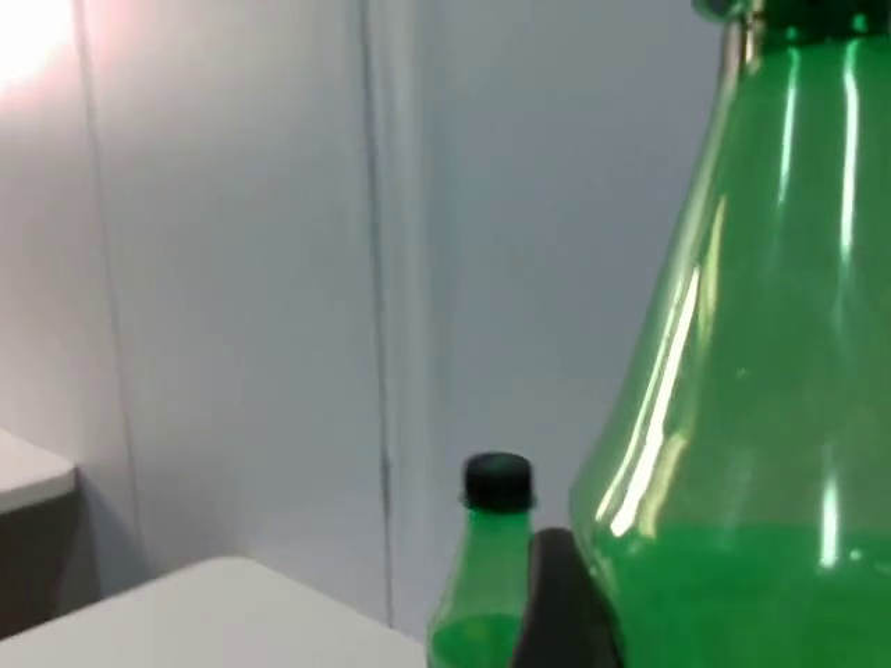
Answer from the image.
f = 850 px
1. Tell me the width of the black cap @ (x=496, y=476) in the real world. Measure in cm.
2.6 centimetres
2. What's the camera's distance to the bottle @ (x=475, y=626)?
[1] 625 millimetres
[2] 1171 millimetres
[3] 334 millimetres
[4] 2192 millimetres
3
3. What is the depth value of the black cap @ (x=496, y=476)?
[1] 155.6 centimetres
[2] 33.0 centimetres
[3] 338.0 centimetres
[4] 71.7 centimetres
2
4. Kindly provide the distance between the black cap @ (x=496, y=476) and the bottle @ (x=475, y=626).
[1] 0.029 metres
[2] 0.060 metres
2
